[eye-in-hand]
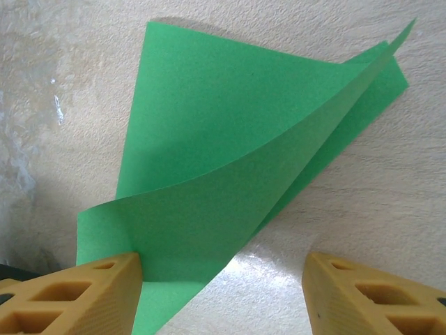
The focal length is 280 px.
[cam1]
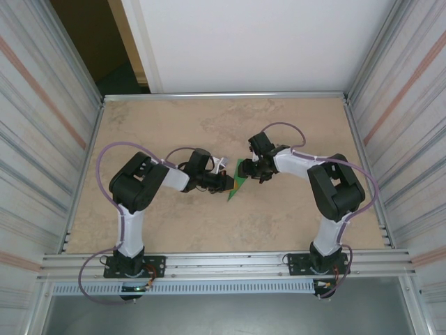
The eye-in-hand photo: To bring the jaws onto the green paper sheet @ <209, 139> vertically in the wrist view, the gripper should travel 3.9 cm up.
